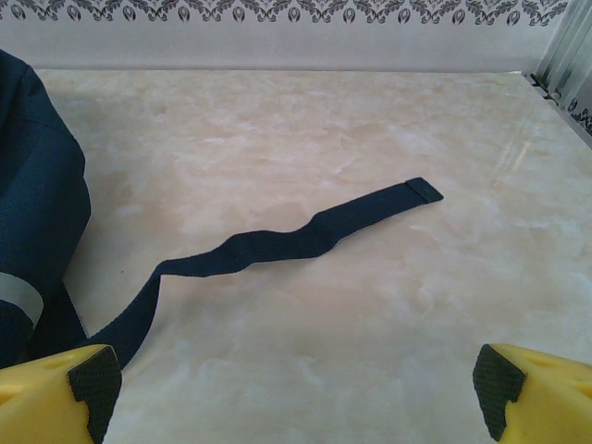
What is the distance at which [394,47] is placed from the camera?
0.410m

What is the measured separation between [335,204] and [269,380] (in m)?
0.125

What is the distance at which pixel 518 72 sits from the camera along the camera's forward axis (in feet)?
1.284

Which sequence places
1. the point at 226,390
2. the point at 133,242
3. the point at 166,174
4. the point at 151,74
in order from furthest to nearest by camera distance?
the point at 151,74 > the point at 166,174 > the point at 133,242 > the point at 226,390

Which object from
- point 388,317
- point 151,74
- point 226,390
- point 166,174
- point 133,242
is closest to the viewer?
point 226,390

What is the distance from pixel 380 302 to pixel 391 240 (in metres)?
0.046

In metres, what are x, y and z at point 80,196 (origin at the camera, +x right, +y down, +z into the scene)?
(-0.115, -0.016, 0.193)

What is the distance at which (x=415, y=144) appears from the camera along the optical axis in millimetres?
300

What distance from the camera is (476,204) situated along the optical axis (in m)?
0.251

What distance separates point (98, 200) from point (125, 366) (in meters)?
0.128

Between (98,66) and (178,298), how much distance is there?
14.35 inches

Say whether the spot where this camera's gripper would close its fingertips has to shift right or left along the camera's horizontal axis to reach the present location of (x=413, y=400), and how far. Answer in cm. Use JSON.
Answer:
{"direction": "right", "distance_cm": 5.3}

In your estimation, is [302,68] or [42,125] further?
[302,68]

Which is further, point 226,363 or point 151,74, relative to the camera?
point 151,74

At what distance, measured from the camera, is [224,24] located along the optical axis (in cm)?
39.5

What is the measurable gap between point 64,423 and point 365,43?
43.4cm

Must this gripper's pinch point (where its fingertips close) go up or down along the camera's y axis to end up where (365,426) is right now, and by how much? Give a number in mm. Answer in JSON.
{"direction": "down", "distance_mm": 51}

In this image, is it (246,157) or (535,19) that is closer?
(246,157)

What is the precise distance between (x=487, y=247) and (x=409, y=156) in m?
0.097

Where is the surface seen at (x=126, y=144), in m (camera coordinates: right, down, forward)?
(-0.139, -0.066, 0.295)

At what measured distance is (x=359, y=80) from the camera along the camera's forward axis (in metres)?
0.378

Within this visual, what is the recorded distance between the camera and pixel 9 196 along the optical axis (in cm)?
15.7

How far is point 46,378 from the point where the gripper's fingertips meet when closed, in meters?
0.055

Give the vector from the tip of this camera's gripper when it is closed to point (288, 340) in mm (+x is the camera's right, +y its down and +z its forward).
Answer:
(-5, 22, 89)

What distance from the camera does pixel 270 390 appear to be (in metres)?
0.166

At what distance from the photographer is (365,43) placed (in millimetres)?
408

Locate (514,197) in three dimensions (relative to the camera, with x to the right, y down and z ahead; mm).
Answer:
(155, -20, 257)
